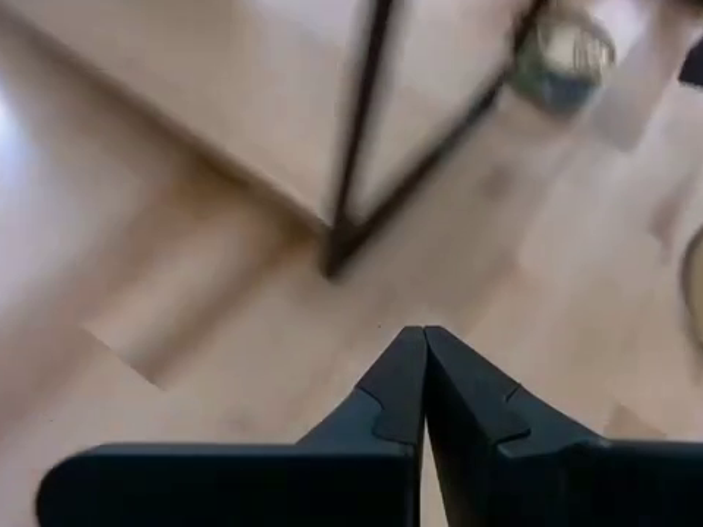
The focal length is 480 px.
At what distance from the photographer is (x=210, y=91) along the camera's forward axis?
243 mm

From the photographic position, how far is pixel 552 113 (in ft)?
1.13

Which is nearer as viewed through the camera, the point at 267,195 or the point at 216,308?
the point at 216,308

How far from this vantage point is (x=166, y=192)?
262mm

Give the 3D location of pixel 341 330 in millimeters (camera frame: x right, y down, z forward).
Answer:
(-4, 33, 235)

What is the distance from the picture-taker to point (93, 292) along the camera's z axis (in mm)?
228

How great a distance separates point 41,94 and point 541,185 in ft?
1.01

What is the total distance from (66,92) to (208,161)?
9.5 centimetres

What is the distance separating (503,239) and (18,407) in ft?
0.82

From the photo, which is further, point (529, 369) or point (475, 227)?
point (475, 227)

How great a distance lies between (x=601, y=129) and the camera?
34.4 cm

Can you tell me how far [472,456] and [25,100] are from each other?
0.32 meters

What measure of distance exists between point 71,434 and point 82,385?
0.02 metres

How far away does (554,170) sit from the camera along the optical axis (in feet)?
1.03

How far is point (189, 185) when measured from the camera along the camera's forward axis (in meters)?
0.27

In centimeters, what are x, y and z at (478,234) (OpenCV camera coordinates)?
(7.5, -1.7, 27.7)

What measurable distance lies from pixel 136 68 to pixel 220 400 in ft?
0.56

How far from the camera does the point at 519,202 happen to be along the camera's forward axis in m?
0.29

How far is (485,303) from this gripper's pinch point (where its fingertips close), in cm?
15.5

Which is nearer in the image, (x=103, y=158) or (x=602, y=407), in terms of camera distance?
(x=602, y=407)

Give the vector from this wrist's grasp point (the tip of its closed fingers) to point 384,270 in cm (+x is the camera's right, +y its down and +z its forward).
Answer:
(0.0, -1.6, 14.7)

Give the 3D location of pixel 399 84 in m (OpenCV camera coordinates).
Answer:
(0.027, -0.101, 0.266)

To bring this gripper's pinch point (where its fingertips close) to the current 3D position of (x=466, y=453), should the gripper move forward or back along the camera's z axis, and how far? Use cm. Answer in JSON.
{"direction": "back", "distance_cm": 3.9}

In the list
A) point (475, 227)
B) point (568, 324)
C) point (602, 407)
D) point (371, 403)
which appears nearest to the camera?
point (371, 403)

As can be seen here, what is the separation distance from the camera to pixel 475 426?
6.5 centimetres

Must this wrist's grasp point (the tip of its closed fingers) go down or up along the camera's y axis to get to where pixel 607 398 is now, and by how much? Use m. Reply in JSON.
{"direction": "down", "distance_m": 0.050}

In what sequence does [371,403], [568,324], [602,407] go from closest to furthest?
[371,403]
[602,407]
[568,324]
